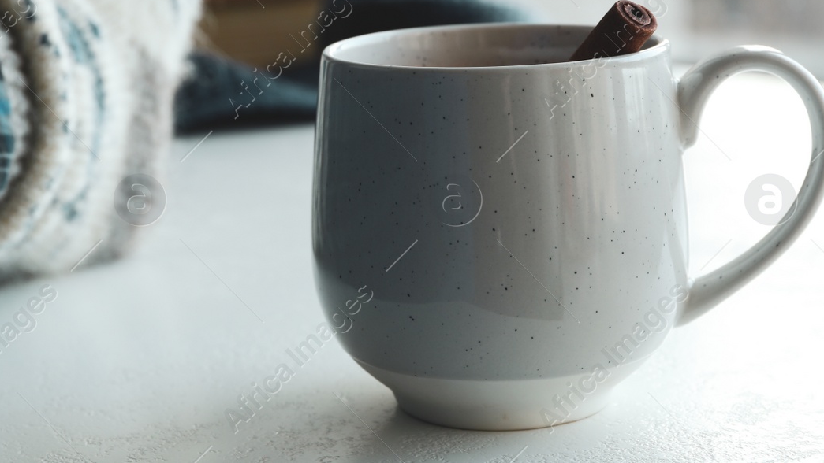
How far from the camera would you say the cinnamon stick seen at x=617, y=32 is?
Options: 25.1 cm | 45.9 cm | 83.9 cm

45.9 cm

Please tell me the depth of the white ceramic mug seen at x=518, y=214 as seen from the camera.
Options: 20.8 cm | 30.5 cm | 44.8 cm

44.8 cm

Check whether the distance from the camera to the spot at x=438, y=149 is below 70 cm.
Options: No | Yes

Yes

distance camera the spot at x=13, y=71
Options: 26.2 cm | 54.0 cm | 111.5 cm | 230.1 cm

54.0 cm

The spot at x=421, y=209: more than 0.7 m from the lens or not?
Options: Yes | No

No

